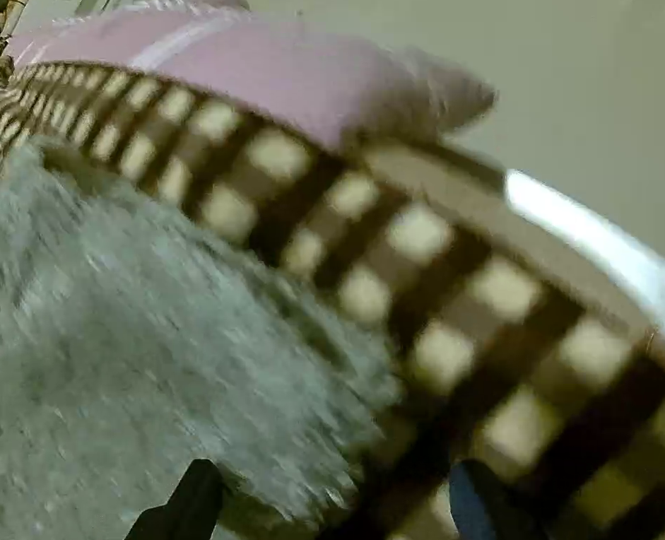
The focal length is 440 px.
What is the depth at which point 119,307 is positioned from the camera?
110 mm

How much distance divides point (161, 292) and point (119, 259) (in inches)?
0.69

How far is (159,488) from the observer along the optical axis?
0.10m

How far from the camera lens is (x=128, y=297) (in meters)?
0.11

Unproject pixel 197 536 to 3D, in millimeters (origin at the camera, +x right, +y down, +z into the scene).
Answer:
(-30, 56, 78)

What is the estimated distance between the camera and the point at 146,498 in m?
0.10

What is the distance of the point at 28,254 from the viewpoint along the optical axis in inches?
4.76

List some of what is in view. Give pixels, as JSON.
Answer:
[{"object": "checkered cover", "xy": [479, 314]}]

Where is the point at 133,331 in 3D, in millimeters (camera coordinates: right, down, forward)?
(-55, 15, 110)

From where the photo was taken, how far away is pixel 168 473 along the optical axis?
10.4 cm

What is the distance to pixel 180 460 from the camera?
0.10 m

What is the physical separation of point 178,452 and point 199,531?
30 mm

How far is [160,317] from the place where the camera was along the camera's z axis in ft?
0.36
